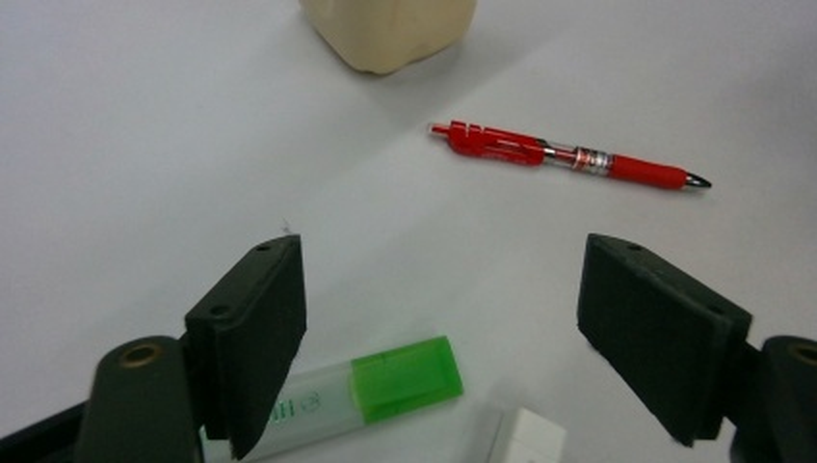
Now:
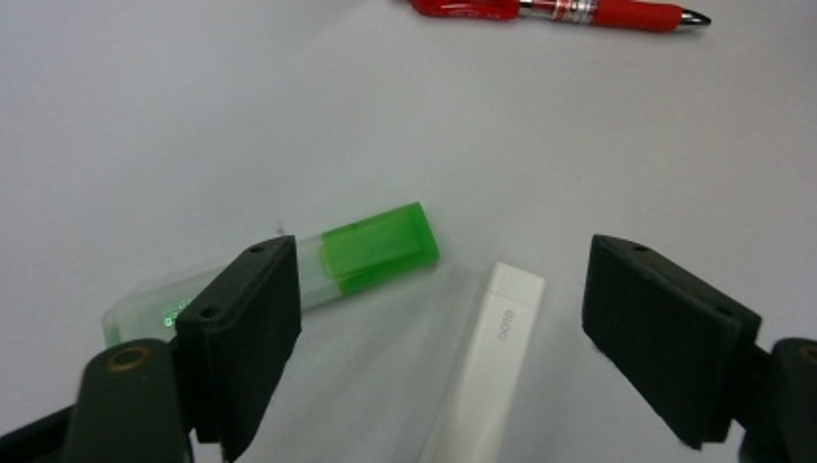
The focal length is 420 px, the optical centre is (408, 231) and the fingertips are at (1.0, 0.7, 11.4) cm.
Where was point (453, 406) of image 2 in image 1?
out of view
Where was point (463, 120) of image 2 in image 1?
[488, 255]
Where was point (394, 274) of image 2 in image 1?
[418, 407]
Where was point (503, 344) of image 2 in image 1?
out of view
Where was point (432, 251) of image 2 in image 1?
[456, 386]
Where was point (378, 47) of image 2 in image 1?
[414, 178]
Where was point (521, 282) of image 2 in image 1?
[543, 433]
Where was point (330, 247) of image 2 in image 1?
[359, 376]
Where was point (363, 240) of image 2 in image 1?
[391, 370]
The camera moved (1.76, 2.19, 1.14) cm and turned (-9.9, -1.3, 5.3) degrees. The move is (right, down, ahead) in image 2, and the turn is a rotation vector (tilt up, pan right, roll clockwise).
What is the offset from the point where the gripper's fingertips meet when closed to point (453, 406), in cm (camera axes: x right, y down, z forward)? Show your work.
In image 1: out of view, so can't triangulate
Depth by eye ≈ 13.6 cm
Right of the camera = (x - centre x) · depth / focal length = (453 - 408) · 13.6 / 420 = 1.5 cm
Down from the camera = (y - centre y) · depth / focal length = (406 - 231) · 13.6 / 420 = 5.7 cm
From the fingertips = (right, down, depth) - fingertips = (1.5, 5.7, 13.6) - (1.0, 0.7, 11.4) = (0.5, 5.0, 2.2) cm
Between the fingers? no
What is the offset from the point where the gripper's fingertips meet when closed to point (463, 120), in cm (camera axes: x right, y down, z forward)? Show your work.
In image 1: (488, 255)
Lens distortion: small
Without the rotation = (488, 255) rotated by (9.9, 1.3, -5.3) degrees = (497, 174)
Parallax in y = 174 - 120 = 54 px
Pixels from centre = 174 - 231 = -57 px
Depth = (focal length · move down - pixels from centre · move ahead) / parallax = (420 · 2.19 - (-57) · 1.14) / 54 = (919.8 - (-64.98)) / 54 = 984.78 / 54 = 18.2 cm
Right of the camera = (x - centre x) · depth / focal length = (463 - 408) · 18.2 / 420 = 2.4 cm
Down from the camera = (y - centre y) · depth / focal length = (120 - 231) · 18.2 / 420 = -4.8 cm
From the fingertips = (right, down, depth) - fingertips = (2.4, -4.8, 18.2) - (1.0, 0.7, 11.4) = (1.4, -5.5, 6.8) cm
Between the fingers? no
